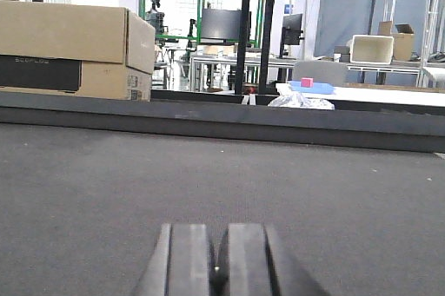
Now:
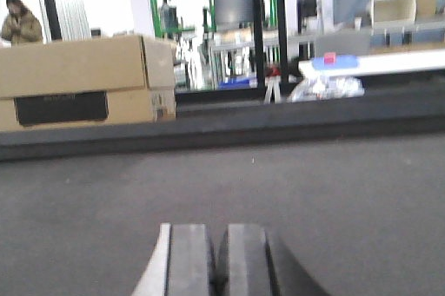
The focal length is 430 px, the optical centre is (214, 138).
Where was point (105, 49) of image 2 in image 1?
[87, 16]
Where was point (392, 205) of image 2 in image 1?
[355, 203]
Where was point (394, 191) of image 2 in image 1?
[358, 192]
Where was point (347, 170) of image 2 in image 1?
[314, 170]
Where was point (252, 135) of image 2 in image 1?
[224, 129]
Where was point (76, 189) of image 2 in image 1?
[33, 152]
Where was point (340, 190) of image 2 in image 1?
[305, 185]
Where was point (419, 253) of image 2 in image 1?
[378, 245]
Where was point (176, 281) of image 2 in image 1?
moved
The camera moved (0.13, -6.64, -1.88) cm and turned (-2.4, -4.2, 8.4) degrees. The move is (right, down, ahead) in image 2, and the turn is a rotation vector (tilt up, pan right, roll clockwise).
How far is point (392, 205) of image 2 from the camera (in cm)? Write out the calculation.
Same point in image 1: (355, 203)
Lens distortion: small
With the camera's turn undone = (355, 203) rotated by (2.4, 4.2, -8.4) degrees = (397, 162)
Parallax in y = 162 − 205 = -43 px
Pixels from centre = 162 − 138 = 24 px
Depth = (focal length × move down − pixels from centre × move ahead) ÷ parallax = (430 × (-6.64) − 24 × (-1.88)) ÷ (-43) = (-2855.2 − (-45.12)) ÷ (-43) = -2810.08 ÷ (-43) = 65.4 cm
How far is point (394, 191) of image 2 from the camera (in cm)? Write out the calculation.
Same point in image 1: (358, 192)
Lens distortion: small
With the camera's turn undone = (358, 192) rotated by (2.4, 4.2, -8.4) degrees = (399, 151)
Parallax in y = 151 − 191 = -40 px
Pixels from centre = 151 − 138 = 13 px
Depth = (focal length × move down − pixels from centre × move ahead) ÷ parallax = (430 × (-6.64) − 13 × (-1.88)) ÷ (-40) = (-2855.2 − (-24.44)) ÷ (-40) = -2830.76 ÷ (-40) = 70.8 cm
